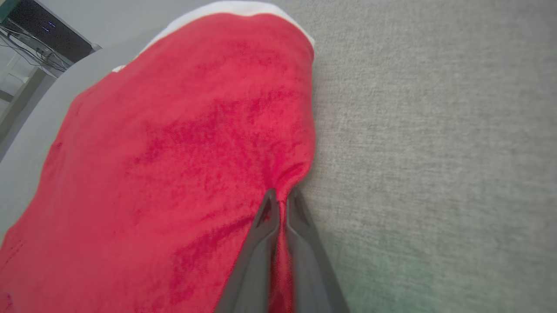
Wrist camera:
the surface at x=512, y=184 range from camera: 7cm
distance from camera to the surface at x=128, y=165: 11cm
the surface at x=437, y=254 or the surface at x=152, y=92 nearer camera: The surface at x=437, y=254
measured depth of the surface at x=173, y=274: 9cm
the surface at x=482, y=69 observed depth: 9cm
